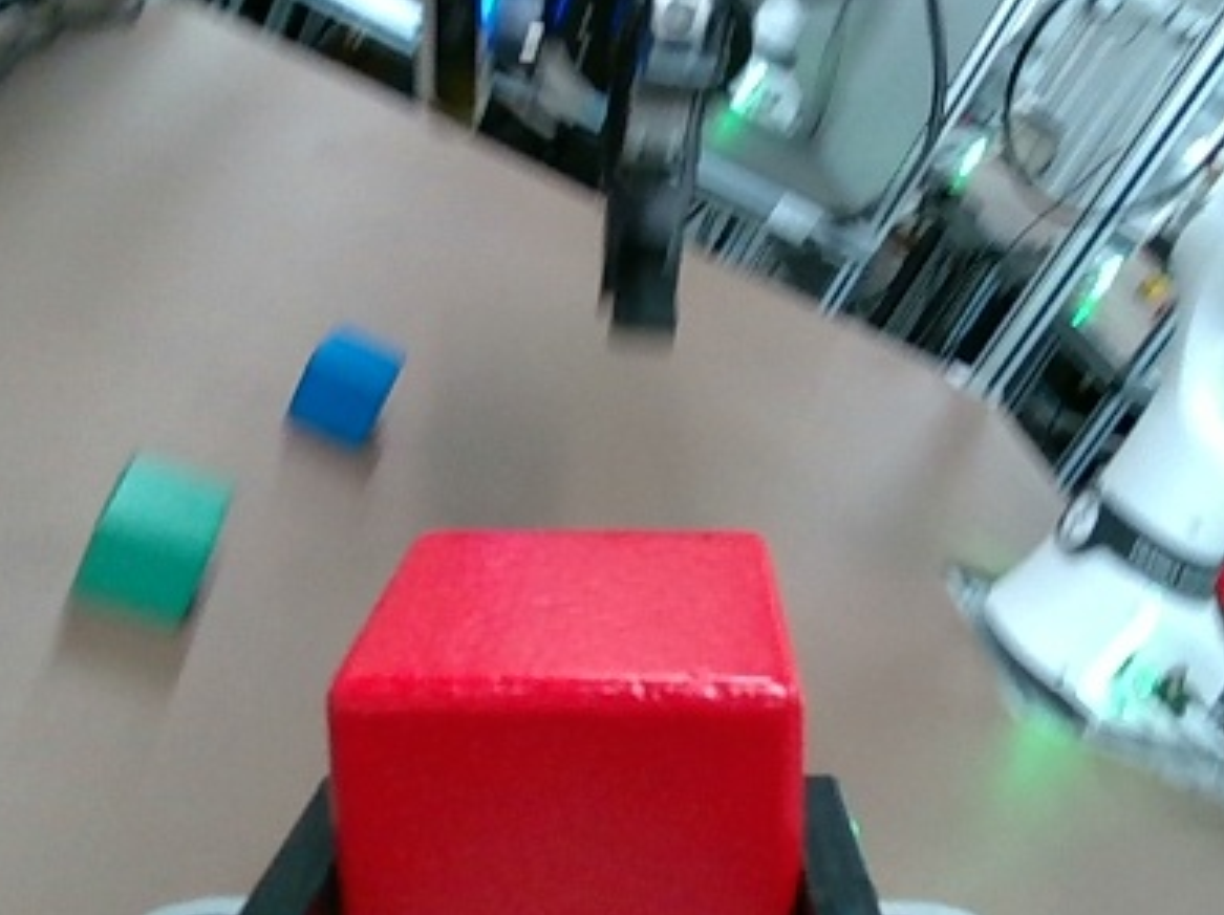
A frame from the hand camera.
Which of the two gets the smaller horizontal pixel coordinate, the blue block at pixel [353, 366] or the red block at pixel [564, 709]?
the blue block
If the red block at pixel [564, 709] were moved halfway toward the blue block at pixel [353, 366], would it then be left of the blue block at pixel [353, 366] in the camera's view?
no
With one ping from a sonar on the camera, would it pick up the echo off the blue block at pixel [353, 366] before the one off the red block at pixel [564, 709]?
no
